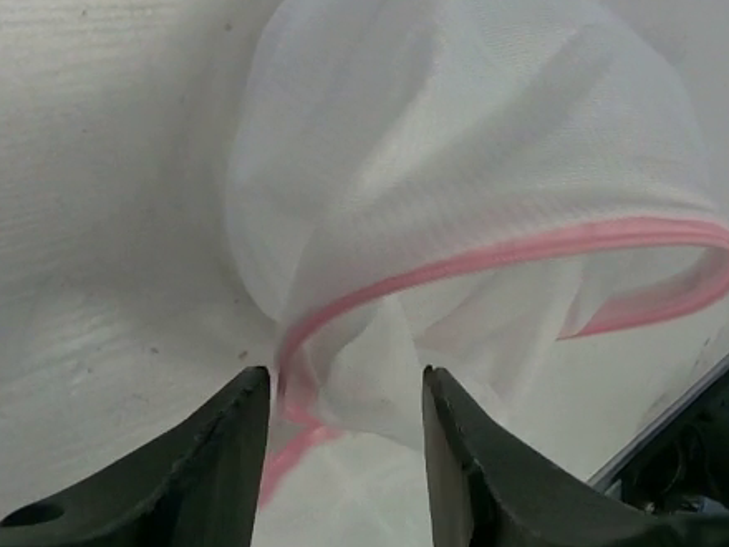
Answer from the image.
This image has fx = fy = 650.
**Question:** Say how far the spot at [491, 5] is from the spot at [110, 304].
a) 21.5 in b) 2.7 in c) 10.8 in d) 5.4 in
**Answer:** d)

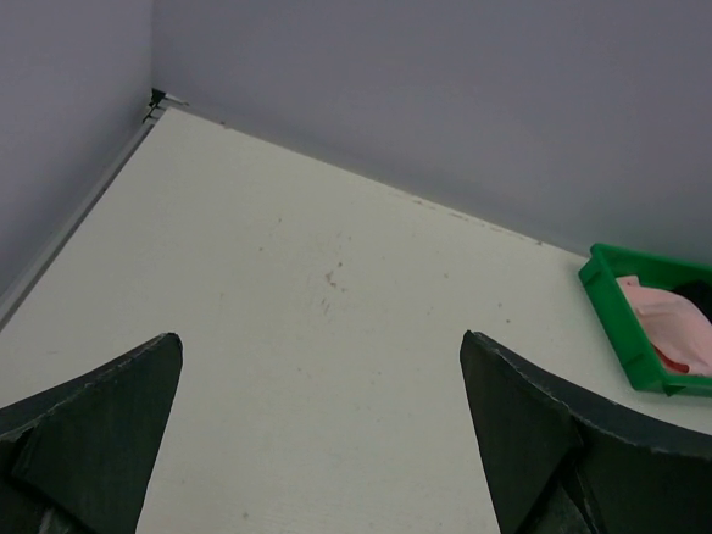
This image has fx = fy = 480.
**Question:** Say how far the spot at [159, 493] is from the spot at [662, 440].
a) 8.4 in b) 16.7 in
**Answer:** b)

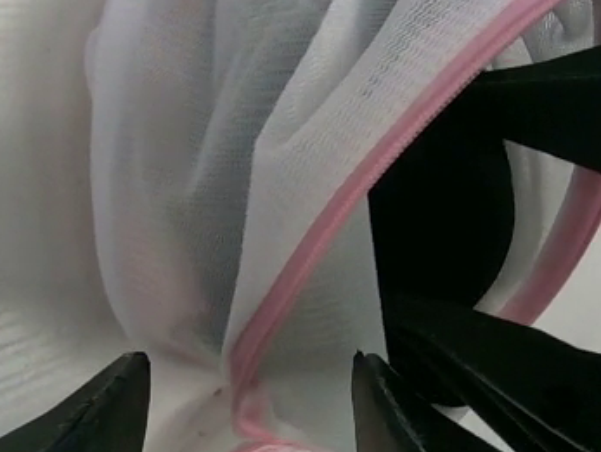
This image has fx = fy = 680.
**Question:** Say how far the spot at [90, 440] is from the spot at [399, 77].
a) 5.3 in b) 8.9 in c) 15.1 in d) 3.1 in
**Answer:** d)

